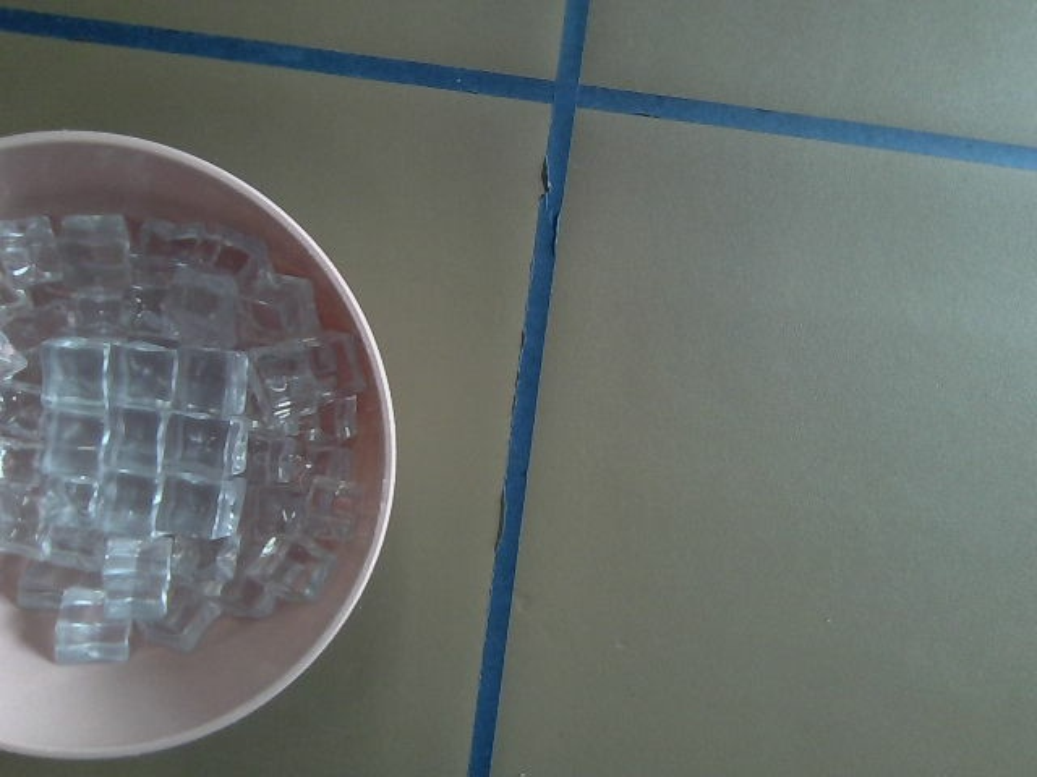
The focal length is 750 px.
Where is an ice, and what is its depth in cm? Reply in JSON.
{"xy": [88, 635], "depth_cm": 28.2}
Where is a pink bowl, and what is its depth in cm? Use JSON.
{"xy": [159, 700], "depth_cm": 26.8}
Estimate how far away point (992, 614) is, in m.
0.348
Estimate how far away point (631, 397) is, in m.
0.338
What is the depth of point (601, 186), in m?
0.333
